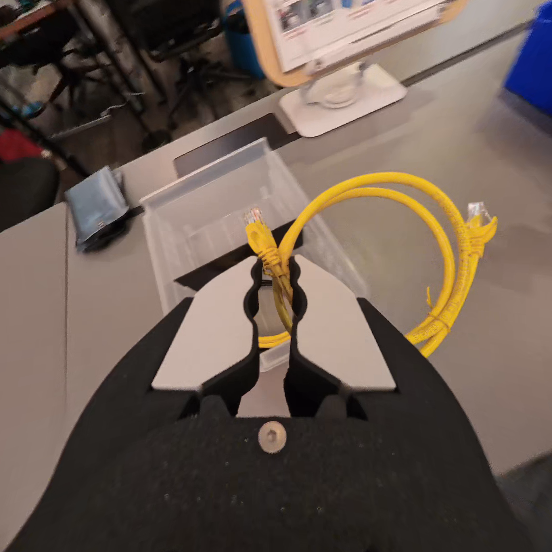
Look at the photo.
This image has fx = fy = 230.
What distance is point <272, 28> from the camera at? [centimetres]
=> 32.5
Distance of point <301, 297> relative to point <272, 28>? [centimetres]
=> 42.4
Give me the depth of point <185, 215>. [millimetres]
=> 402
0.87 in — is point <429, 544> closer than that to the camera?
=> No.
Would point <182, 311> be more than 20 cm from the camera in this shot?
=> No.
